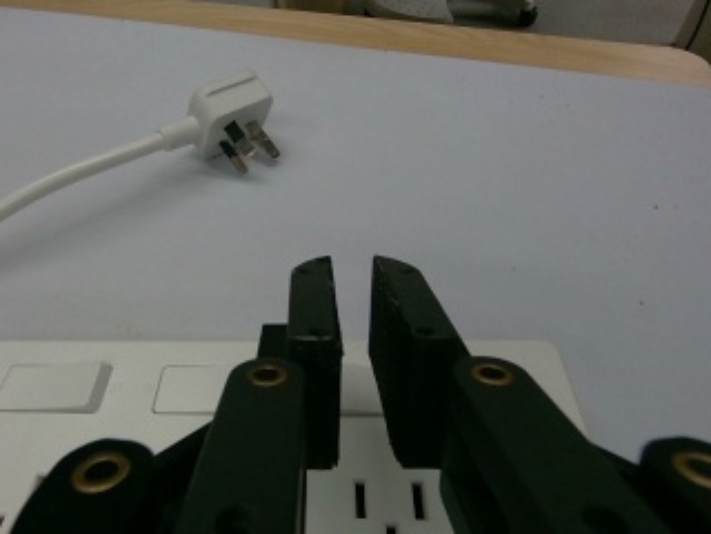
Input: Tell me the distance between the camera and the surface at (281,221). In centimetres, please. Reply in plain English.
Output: The surface at (281,221) appears at a camera distance of 20.4 cm.
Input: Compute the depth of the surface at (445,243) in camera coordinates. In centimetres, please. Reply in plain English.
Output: Measured from the camera, the surface at (445,243) is 19.7 cm away.
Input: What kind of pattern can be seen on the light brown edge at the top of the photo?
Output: It has a wood-grain pattern.
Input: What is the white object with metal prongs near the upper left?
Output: It is an electrical plug.
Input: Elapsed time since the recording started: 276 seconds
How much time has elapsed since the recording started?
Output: 276 seconds have elapsed since the recording started.
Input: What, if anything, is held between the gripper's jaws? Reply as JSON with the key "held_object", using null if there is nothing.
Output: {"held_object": null}
